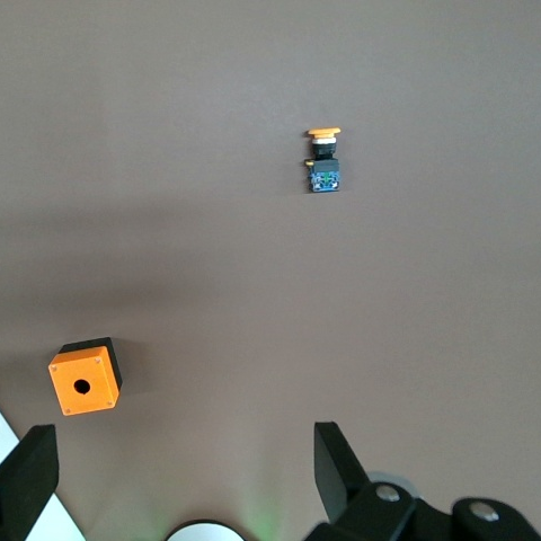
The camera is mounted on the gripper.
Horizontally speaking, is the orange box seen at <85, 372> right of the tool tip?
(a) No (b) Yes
a

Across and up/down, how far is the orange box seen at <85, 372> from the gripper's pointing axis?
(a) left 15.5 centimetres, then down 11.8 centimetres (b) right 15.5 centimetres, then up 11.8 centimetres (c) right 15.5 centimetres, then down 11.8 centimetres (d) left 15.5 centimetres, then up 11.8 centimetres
a

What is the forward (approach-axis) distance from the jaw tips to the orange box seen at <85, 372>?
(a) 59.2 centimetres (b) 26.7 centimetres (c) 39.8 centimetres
c

